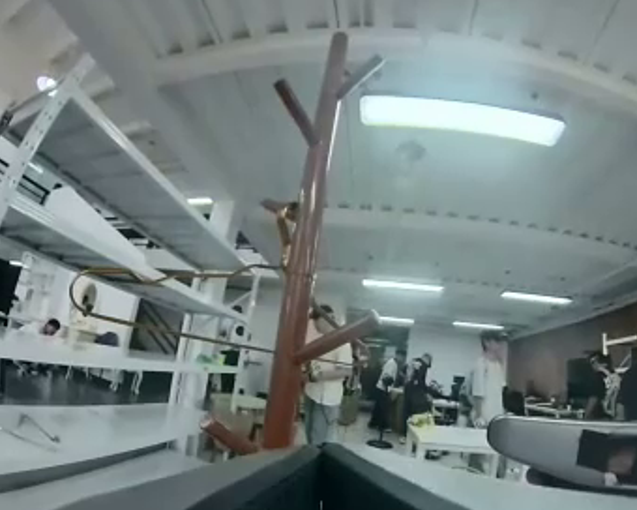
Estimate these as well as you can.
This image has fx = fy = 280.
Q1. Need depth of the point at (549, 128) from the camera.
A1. The camera is 1.333 m from the point at (549, 128).

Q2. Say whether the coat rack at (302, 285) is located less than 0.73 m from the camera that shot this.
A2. yes

